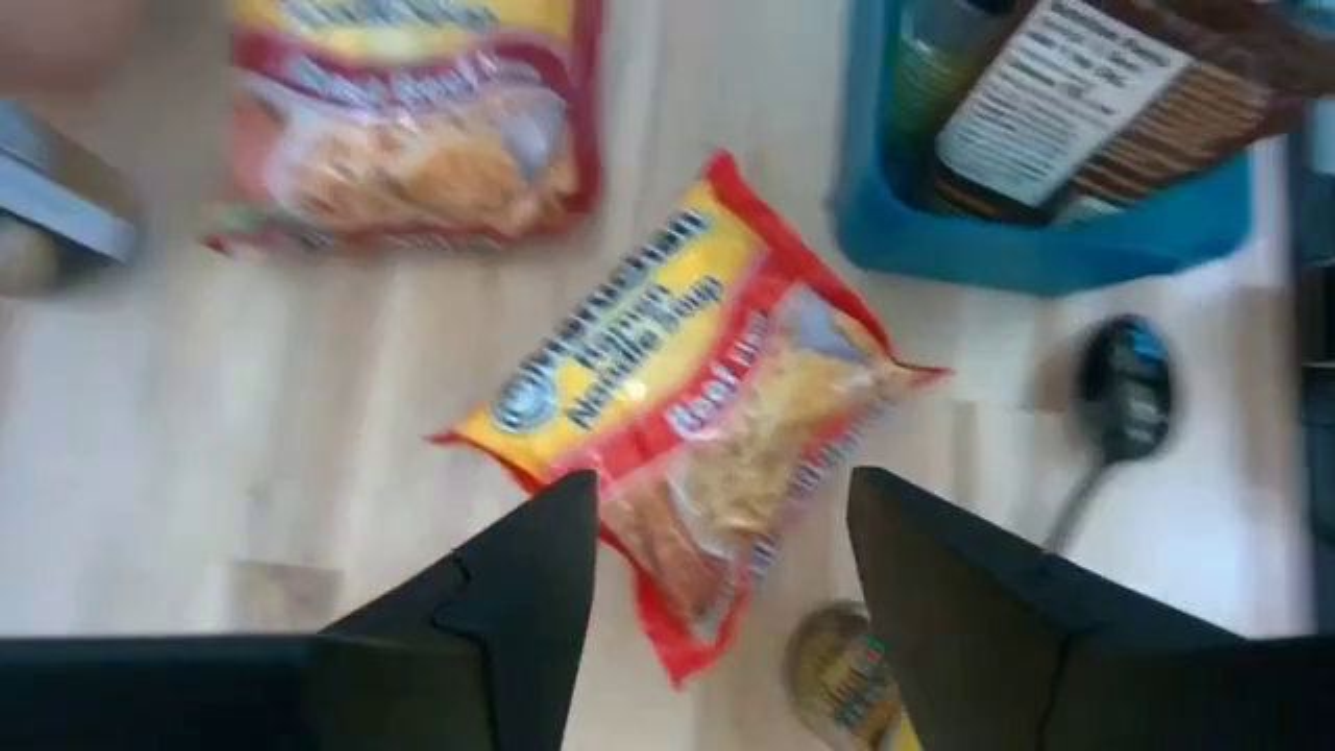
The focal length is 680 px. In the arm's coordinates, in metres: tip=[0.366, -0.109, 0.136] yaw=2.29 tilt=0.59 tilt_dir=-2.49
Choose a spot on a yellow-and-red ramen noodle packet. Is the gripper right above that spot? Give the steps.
Yellow-and-red ramen noodle packet: pixel (710, 407)
Where the gripper would land: (691, 523)
Error right in the picture ≈ 0.006 m
Error up in the picture ≈ 0.036 m
Picture right, in the arm's axes = (cos(yaw), sin(yaw)) = (cos(2.29), sin(2.29)) = (-0.659, 0.752)
Picture up, in the arm's axes = (-sin(yaw), cos(yaw)) = (-0.752, -0.659)
Move = error right × picture right + error up × picture up = 0.006 × (-0.659, 0.752) + 0.036 × (-0.752, -0.659) = (-0.031, -0.019) m
Target = tip + move = (0.366, -0.109) + (-0.031, -0.019) = (0.335, -0.128) m
Distance to move = √((-0.031)² + (-0.019)²) = 0.036 m
Lined up (within 0.02 m)? 0.036 ≥ 0.02, so no
